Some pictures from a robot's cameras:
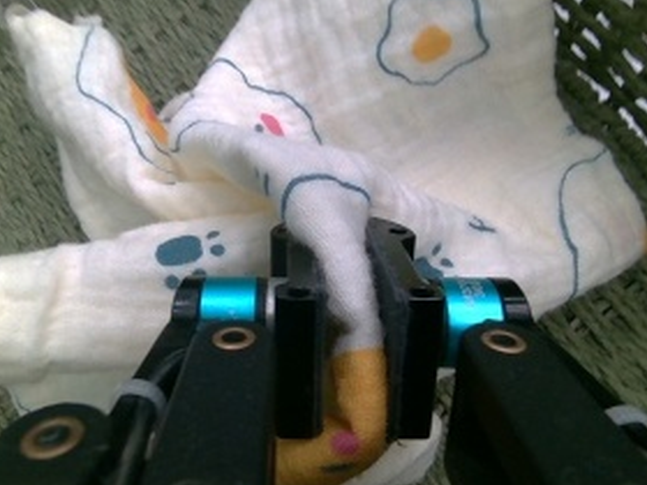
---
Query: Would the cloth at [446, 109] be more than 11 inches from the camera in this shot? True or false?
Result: False
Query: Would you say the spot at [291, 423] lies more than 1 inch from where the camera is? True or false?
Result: True
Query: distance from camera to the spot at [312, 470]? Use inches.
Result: 3.2
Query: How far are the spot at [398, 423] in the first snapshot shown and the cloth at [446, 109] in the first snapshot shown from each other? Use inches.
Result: 4.1
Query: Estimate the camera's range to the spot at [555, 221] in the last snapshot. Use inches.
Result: 5.6
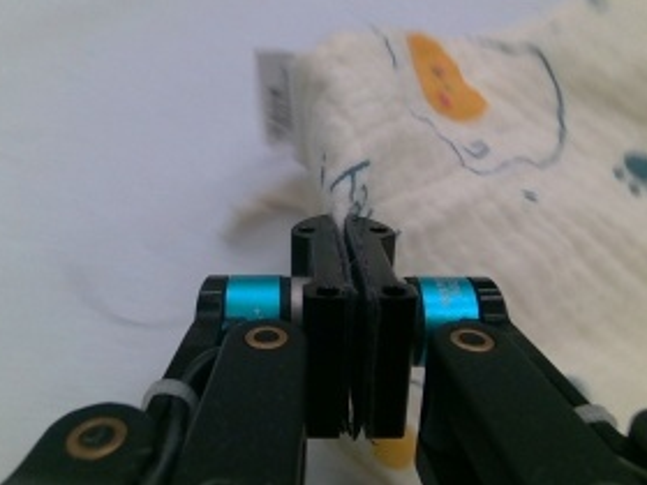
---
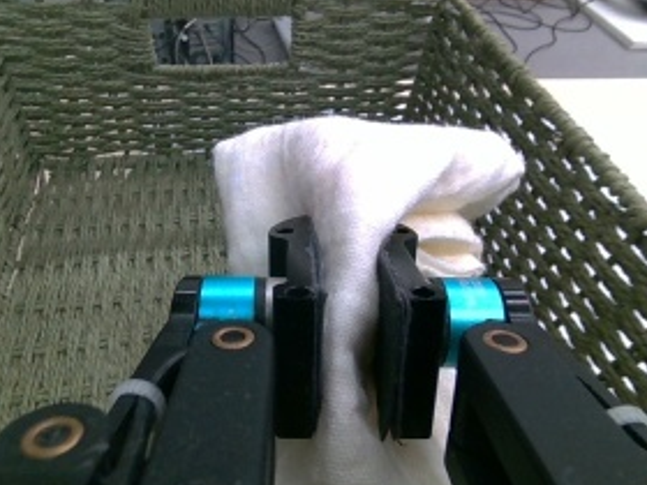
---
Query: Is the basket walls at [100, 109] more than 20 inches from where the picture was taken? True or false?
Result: False
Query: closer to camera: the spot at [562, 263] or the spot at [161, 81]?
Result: spot at [562, 263]
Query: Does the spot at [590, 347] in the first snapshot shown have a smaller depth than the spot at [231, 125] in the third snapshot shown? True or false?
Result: True
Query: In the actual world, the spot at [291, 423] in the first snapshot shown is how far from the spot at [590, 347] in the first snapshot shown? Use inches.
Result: 4.4
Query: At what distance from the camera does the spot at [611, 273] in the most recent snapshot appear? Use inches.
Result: 7.2
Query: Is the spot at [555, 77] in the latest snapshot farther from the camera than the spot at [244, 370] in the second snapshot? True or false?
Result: True
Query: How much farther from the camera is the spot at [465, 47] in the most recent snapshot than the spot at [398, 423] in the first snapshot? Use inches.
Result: 7.2
